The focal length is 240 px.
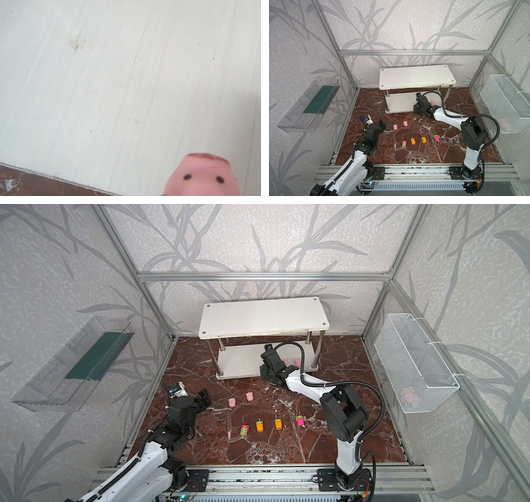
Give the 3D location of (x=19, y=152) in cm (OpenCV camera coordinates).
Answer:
(-6.9, 3.3, 18.7)

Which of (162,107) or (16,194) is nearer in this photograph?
(162,107)

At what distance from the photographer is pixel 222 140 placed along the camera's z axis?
140 mm

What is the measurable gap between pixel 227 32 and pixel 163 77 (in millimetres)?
55

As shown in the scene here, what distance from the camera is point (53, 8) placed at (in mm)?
222

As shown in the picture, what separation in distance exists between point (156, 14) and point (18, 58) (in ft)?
0.36

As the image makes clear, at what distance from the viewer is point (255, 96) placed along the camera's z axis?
0.14 metres

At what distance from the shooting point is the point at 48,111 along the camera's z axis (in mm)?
190

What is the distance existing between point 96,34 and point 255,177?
0.15m

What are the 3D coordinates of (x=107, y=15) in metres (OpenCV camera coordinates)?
(-0.016, -0.061, 0.202)

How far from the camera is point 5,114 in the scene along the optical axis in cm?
20.2

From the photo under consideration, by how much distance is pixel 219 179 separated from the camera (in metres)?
0.08

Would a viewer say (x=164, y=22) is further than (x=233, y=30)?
Yes

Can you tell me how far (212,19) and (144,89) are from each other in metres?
0.07

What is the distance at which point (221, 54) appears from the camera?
0.520 ft

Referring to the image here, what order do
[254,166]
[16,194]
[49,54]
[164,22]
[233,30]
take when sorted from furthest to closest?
[16,194]
[49,54]
[164,22]
[233,30]
[254,166]

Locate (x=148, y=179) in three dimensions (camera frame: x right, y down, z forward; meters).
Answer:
(0.012, 0.046, 0.150)

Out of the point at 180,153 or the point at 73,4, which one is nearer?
the point at 180,153

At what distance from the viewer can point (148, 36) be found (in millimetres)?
183

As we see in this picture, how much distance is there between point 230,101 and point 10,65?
0.551 feet

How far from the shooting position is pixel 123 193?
0.15 metres

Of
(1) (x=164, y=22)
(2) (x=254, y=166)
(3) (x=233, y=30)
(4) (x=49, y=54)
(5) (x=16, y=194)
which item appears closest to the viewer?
(2) (x=254, y=166)

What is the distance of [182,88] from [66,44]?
98 mm
